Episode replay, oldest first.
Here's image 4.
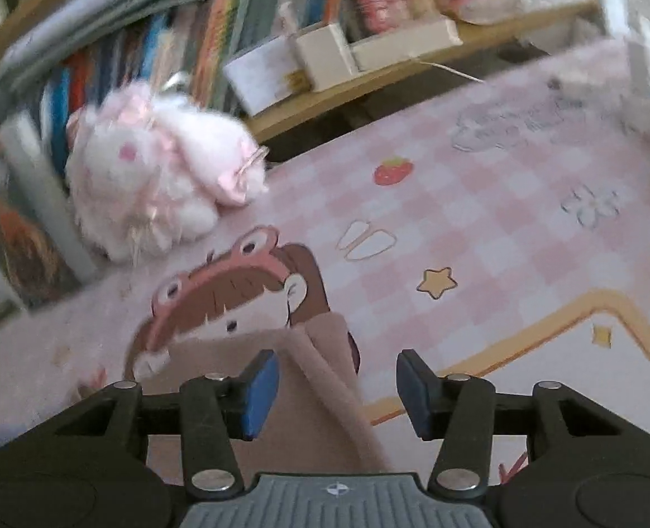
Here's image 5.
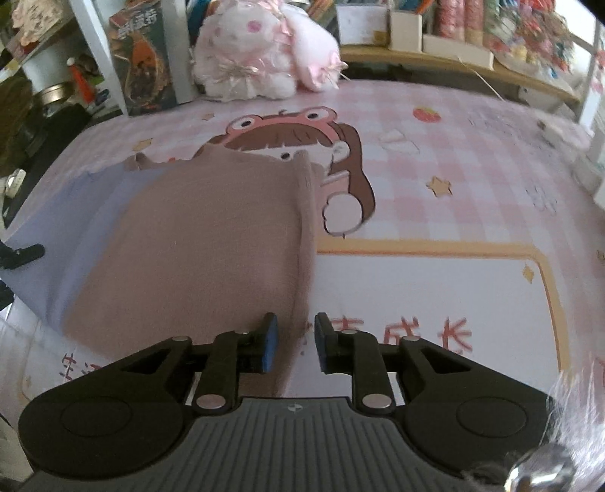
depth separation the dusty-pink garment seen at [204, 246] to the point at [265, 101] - 18.0 centimetres
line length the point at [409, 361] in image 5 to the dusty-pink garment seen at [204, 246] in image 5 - 15.2 centimetres
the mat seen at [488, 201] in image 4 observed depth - 29.1 centimetres
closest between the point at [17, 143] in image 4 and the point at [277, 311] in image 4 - the point at [277, 311] in image 4
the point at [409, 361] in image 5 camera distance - 7.3 centimetres
